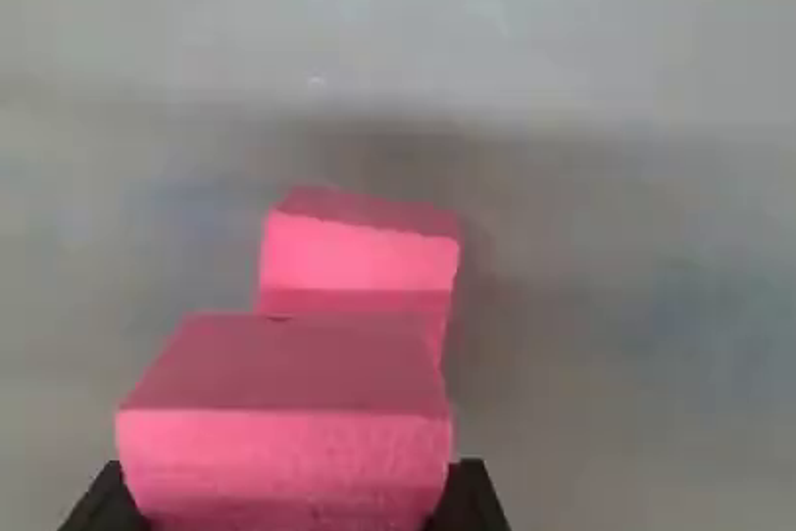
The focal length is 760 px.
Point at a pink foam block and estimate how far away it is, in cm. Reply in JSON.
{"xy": [342, 251], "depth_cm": 23.7}
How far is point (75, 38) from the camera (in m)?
0.290
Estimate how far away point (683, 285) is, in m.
0.291
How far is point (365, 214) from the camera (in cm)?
25.8
